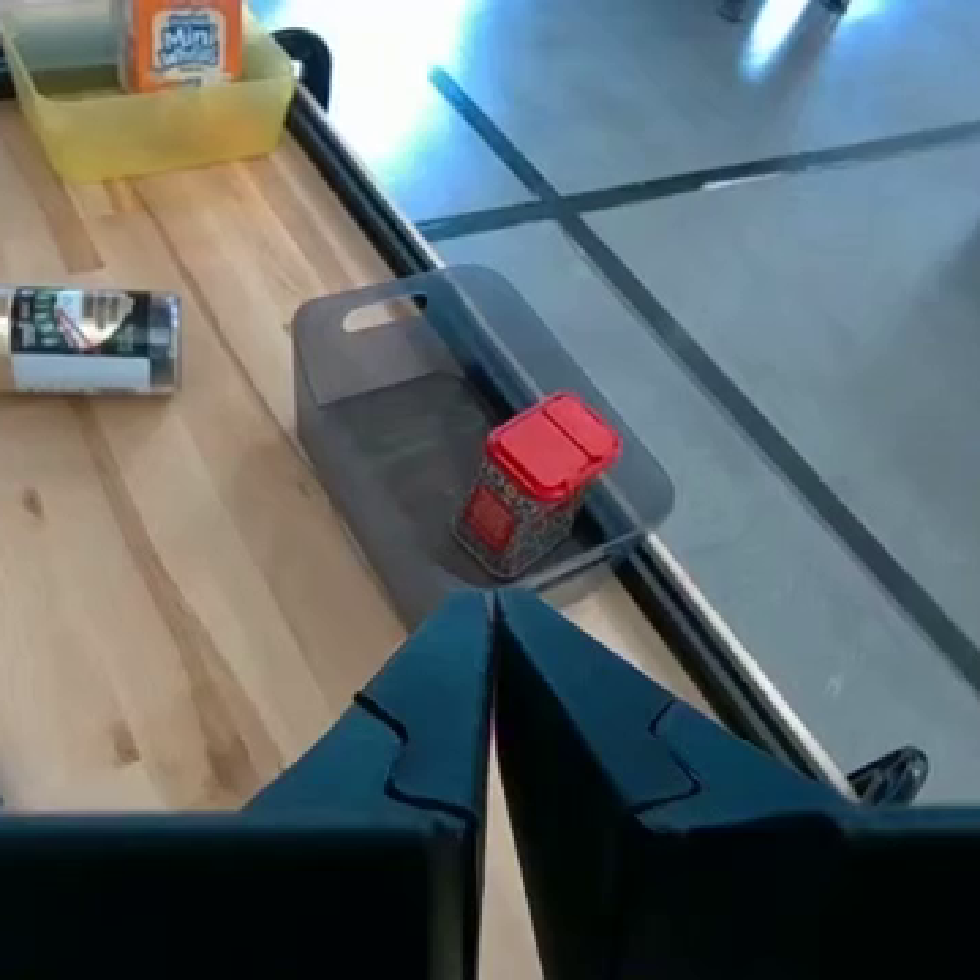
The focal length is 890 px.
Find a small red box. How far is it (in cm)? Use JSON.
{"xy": [551, 453], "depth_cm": 44.3}
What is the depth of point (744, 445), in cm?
183.5
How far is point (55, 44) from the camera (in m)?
0.658
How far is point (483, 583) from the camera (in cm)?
49.1
